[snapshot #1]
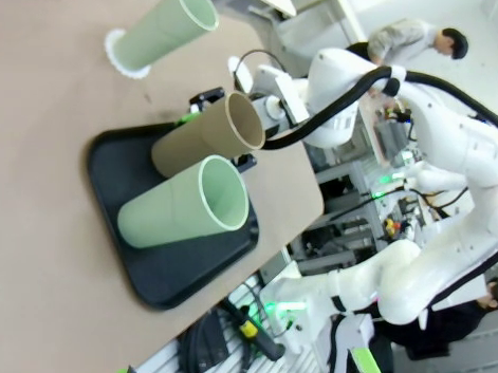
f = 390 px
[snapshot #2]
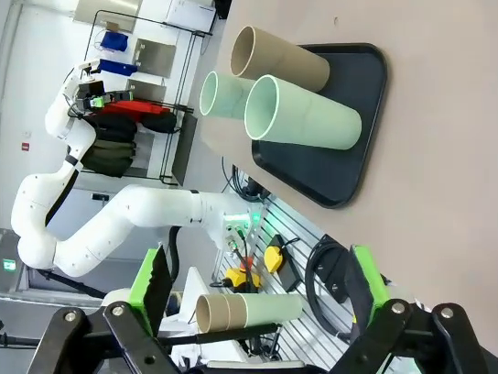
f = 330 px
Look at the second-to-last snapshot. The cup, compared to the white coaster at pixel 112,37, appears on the right side in the image.
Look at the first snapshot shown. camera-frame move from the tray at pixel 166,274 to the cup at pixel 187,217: 4.4 centimetres to the right, 8.0 centimetres up and 13.5 centimetres back
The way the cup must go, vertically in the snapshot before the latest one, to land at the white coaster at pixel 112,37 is up.
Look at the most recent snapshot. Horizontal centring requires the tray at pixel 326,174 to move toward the left.
